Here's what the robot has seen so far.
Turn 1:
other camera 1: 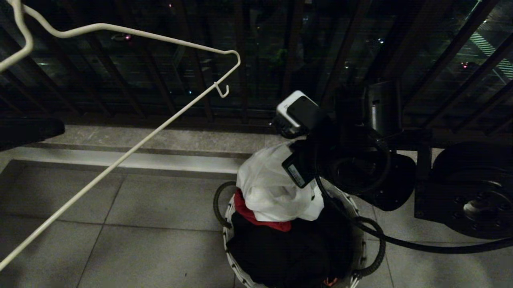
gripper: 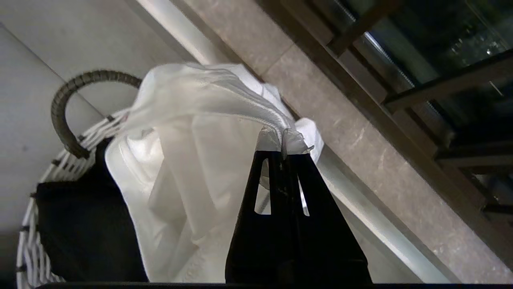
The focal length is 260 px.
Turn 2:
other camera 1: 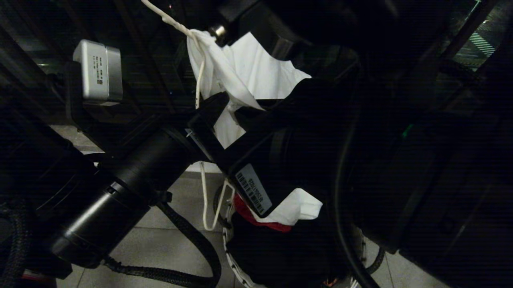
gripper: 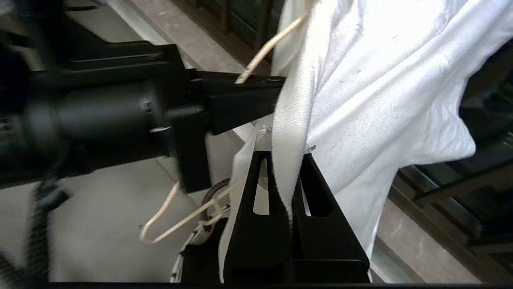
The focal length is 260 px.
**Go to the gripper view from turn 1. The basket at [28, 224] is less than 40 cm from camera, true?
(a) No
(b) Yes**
b

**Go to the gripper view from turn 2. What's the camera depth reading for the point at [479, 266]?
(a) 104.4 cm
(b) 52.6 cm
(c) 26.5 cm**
b

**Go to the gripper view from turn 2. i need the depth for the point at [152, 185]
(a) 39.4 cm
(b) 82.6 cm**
b

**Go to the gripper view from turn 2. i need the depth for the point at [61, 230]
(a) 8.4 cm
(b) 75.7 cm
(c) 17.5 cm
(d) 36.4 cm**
b

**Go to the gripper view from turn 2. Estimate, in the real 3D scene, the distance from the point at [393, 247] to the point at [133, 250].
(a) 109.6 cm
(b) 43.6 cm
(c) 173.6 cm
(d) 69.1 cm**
d

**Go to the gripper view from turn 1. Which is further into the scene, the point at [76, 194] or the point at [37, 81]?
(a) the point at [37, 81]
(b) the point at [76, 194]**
a

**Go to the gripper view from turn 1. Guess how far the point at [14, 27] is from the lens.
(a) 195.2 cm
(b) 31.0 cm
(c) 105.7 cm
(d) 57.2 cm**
d

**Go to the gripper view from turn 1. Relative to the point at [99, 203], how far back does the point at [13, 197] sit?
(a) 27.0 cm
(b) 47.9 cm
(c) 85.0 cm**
a

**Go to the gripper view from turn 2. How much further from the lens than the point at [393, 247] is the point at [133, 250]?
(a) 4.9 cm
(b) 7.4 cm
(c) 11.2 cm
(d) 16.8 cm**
d

